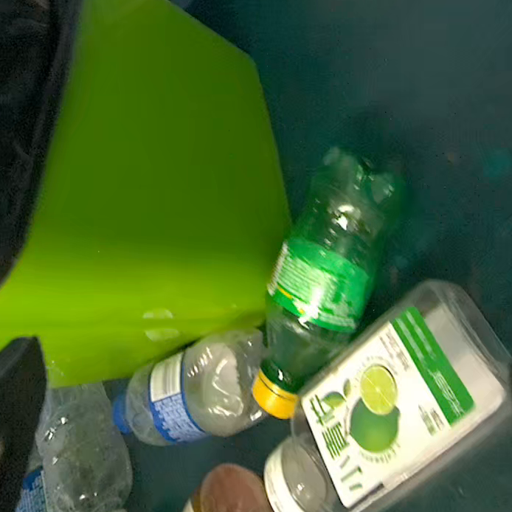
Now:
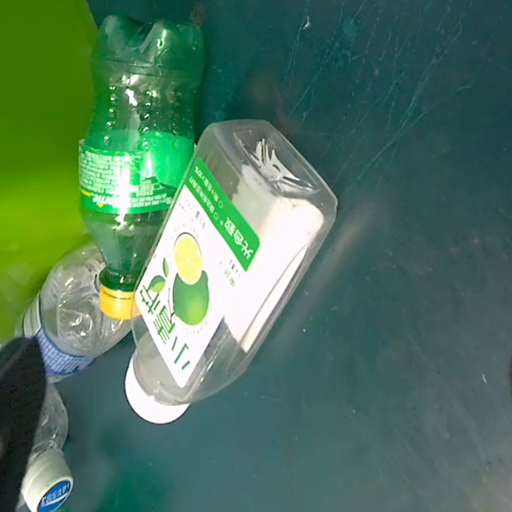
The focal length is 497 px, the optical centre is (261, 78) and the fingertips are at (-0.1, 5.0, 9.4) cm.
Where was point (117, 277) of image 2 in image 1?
[276, 372]
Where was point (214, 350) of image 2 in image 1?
[389, 484]
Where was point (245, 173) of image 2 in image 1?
[469, 340]
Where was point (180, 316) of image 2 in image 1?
[356, 438]
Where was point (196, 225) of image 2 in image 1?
[396, 363]
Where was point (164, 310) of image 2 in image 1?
[338, 427]
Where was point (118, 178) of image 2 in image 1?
[316, 289]
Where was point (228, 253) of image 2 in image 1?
[431, 402]
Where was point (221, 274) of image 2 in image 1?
[417, 417]
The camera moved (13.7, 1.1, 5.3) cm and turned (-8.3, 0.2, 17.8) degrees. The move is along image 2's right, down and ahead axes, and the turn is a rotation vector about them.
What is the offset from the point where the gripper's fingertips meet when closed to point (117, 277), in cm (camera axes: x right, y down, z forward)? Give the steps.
Match in image 1: (276, 372)
Lens distortion: small
Corrected for the turn = (276, 372) rotated by (8.3, -0.2, -17.8) degrees = (346, 266)
Parallax in x = 346 - 117 = 229 px
Pixels from centre = 346 - 261 = 85 px
Depth = (focal length · move right - pixels from centre · move ahead) / parallax = (497 · 13.7 - 85 · 5.3) / 229 = (6808.9 - 450.5) / 229 = 6358.4 / 229 = 27.8 cm
Right of the camera ≈ -8.1 cm
Down from the camera ≈ 10.4 cm
Offset = (right, down, depth) - fingertips = (-8.1, 10.4, 27.8) - (-0.1, 5.0, 9.4) = (-8.0, 5.4, 18.4) cm
Between the fingers? no
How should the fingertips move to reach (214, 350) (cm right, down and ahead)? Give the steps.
Match in image 1: (389, 484)
Lens distortion: small
Corrected for the turn = (389, 484) rotated by (8.3, -0.2, -17.8) degrees = (472, 326)
Parallax in x = 472 - 214 = 258 px
Pixels from centre = 472 - 261 = 211 px
Depth = (focal length · move right - pixels from centre · move ahead) / parallax = (497 · 13.7 - 211 · 5.3) / 258 = (6808.9 - 1118.3) / 258 = 5690.6 / 258 = 22.1 cm
Right of the camera ≈ -2.1 cm
Down from the camera ≈ 11.4 cm
Offset = (right, down, depth) - fingertips = (-2.1, 11.4, 22.1) - (-0.1, 5.0, 9.4) = (-2.0, 6.4, 12.7) cm
Between the fingers? no
